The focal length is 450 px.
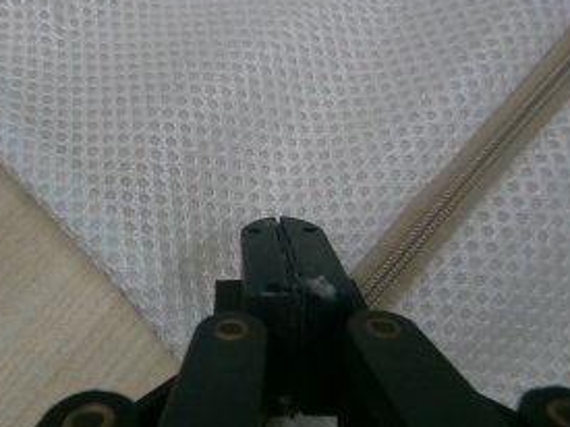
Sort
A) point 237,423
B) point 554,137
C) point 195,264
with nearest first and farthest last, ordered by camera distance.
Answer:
point 237,423, point 195,264, point 554,137

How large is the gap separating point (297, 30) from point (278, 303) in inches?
3.81

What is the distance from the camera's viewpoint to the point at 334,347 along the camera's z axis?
7.7cm

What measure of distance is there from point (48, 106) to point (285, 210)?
7.6cm

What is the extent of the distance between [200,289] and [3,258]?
0.054m

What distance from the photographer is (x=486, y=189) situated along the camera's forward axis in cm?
11.0

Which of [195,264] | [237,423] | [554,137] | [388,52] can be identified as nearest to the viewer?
[237,423]

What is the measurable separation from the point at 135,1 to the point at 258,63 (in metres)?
0.044

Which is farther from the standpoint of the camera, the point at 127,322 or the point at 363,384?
the point at 127,322

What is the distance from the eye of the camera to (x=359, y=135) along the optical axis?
0.118 meters

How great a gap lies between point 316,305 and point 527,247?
0.057 m

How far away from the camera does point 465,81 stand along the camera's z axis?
12.5cm

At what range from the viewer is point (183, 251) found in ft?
0.316

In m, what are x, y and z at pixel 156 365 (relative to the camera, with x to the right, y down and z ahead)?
(-0.030, 0.035, 0.101)

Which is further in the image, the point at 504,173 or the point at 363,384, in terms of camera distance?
the point at 504,173

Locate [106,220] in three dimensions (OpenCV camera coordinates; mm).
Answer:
(-46, 2, 113)

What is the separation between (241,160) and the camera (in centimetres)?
11.2

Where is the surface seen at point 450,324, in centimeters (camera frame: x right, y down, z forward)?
(3.5, 2.4, 9.9)

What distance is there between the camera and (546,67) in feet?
0.426

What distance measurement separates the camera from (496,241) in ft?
0.342

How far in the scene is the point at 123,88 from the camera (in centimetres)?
12.7

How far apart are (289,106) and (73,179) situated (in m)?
0.063

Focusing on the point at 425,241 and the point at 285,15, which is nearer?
the point at 425,241
